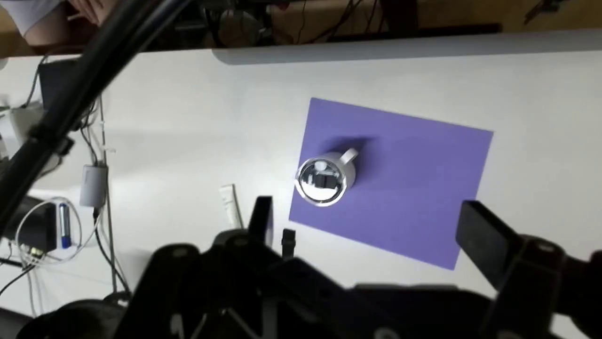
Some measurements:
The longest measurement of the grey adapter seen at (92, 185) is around 10 cm.
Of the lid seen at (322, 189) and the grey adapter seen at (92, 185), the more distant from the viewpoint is the grey adapter.
